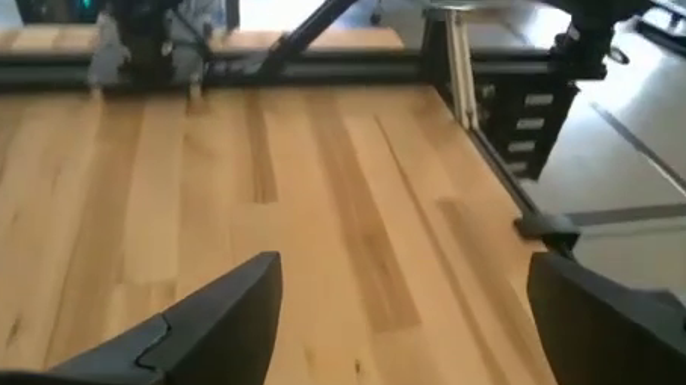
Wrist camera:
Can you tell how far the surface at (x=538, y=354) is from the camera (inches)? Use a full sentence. The surface at (x=538, y=354) appears at a camera distance of 13.8 in.
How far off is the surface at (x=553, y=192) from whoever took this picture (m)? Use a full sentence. In this image, the depth of the surface at (x=553, y=192) is roughly 1.897 m.
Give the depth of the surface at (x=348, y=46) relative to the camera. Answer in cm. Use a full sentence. The surface at (x=348, y=46) is at a depth of 68.6 cm.
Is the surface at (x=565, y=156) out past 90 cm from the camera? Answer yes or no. yes
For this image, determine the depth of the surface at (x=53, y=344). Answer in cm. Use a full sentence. The surface at (x=53, y=344) is at a depth of 33.2 cm.
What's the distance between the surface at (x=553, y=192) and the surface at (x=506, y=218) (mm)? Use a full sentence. The surface at (x=506, y=218) lies at a distance from the surface at (x=553, y=192) of about 1587 mm.
